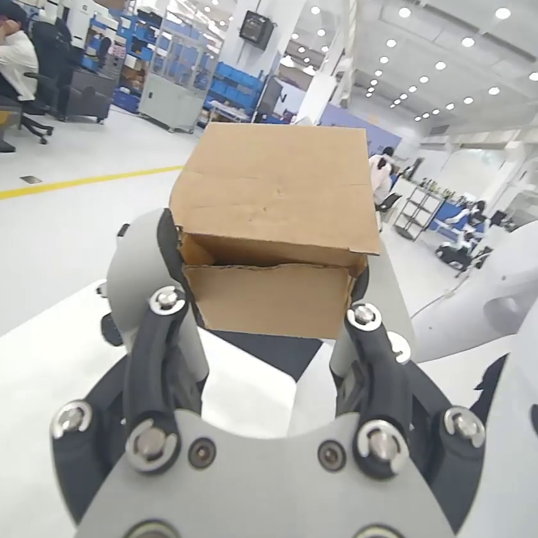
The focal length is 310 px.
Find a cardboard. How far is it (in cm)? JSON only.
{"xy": [275, 216], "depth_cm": 11.4}
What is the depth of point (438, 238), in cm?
694.6
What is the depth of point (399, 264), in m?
4.81
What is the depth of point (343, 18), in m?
7.10
